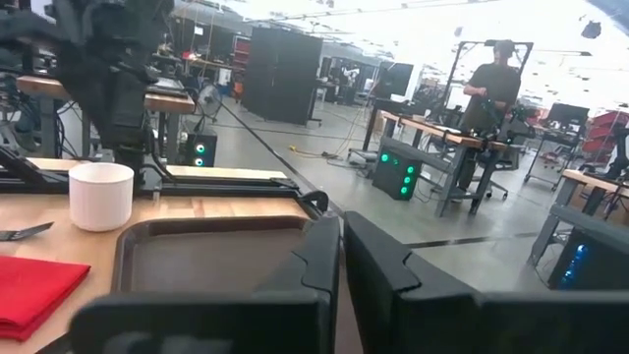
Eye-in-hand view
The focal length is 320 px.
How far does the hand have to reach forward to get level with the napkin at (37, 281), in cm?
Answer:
about 20.3 cm
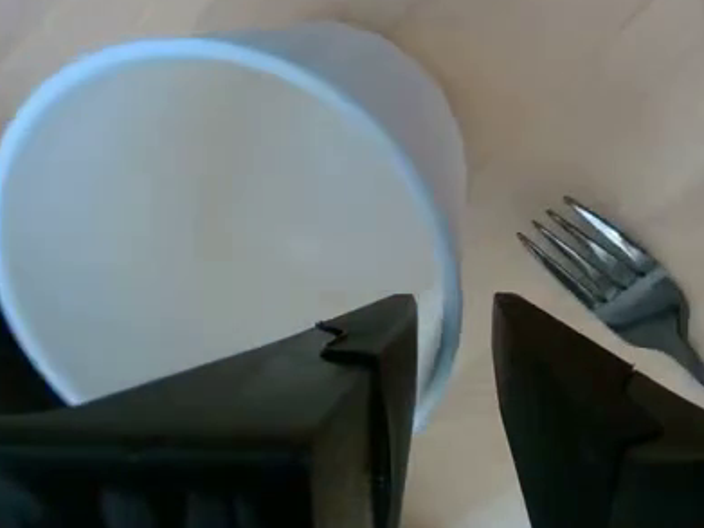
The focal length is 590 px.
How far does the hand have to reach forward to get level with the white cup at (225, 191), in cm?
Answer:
about 6.0 cm
